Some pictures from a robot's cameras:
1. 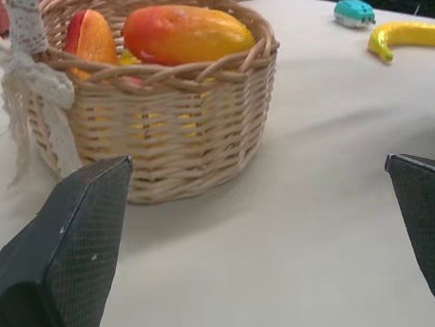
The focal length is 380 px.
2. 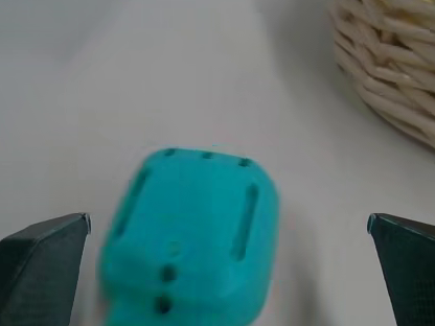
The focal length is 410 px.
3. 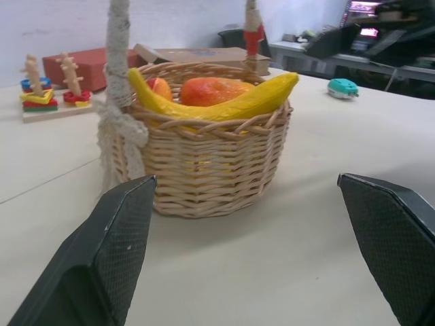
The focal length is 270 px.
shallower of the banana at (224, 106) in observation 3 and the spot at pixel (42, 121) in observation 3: The banana at (224, 106) in observation 3.
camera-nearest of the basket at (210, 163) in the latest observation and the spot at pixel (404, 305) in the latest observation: The spot at pixel (404, 305) in the latest observation.
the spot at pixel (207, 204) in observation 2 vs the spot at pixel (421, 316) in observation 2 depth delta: 42 mm.
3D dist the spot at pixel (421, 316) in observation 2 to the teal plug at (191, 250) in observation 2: 56 mm.
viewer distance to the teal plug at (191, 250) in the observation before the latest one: 108 mm.
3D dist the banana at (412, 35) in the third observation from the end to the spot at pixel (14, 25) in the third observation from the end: 550 mm.
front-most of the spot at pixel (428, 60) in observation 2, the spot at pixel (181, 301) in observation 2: The spot at pixel (181, 301) in observation 2.
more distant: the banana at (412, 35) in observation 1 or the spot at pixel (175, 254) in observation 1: The banana at (412, 35) in observation 1.
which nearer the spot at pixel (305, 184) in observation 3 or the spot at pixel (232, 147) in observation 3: The spot at pixel (232, 147) in observation 3.
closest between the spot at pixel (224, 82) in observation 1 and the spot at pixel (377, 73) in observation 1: The spot at pixel (224, 82) in observation 1.
